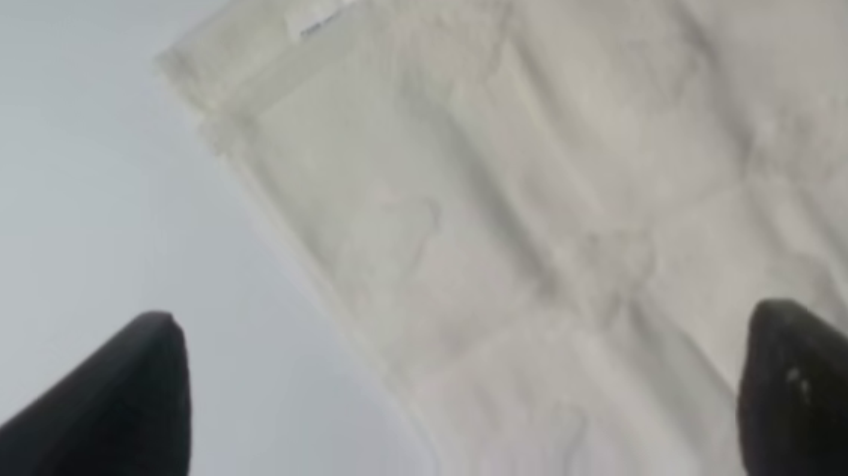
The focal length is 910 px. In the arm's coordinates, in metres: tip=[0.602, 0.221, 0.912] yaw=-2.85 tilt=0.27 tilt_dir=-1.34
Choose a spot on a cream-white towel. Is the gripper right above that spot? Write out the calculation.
Cream-white towel: pixel (570, 111)
Spot straight below the gripper: (429, 140)
Gap right in the image: about 0.046 m
Gap up in the image: about 0.009 m
Image right, in the arm's axes = (cos(yaw), sin(yaw)) = (cos(-2.85), sin(-2.85)) = (-0.958, -0.287)
Image up, in the arm's axes = (-sin(yaw), cos(yaw)) = (0.287, -0.958)
Move = gap right * image right + gap up * image up = 0.046 * (-0.958, -0.287) + 0.009 * (0.287, -0.958) = (-0.041, -0.022) m
Target = tip + move = (0.602, 0.221) + (-0.041, -0.022) = (0.561, 0.199) m
Length of the move = sqrt((-0.041)^2 + (-0.022)^2) = 0.047 m
Lined up (within 0.02 m)? 0.047 >= 0.02, so no
